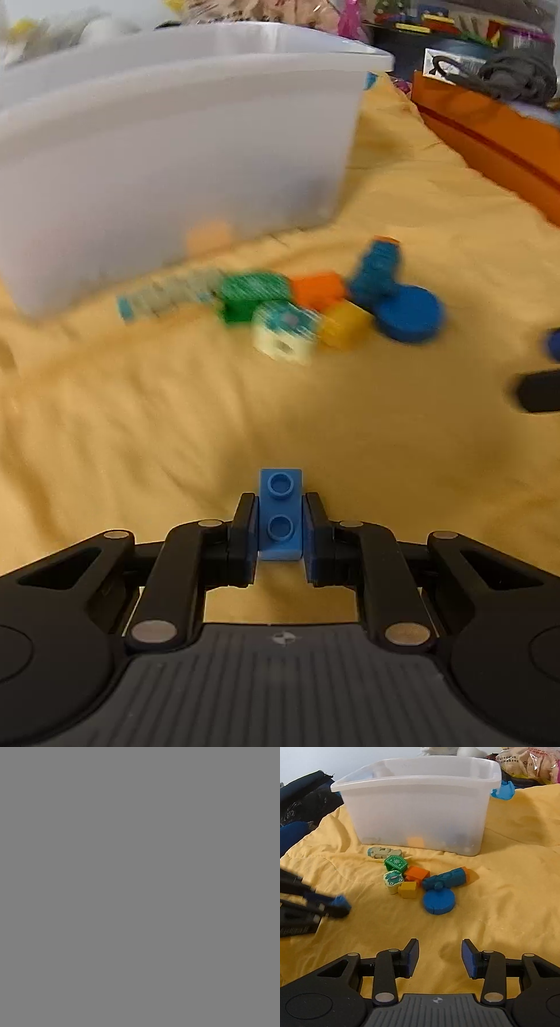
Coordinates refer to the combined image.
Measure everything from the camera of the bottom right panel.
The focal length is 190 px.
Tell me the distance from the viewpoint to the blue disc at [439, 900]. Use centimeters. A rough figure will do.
about 22 cm
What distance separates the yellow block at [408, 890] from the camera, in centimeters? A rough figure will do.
about 23 cm
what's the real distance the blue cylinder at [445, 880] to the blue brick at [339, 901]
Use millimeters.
about 136 mm
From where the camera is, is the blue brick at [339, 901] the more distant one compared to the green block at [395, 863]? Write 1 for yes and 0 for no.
0
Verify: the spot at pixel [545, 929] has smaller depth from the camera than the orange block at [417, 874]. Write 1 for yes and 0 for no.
1
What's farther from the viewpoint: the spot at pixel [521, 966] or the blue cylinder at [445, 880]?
the blue cylinder at [445, 880]
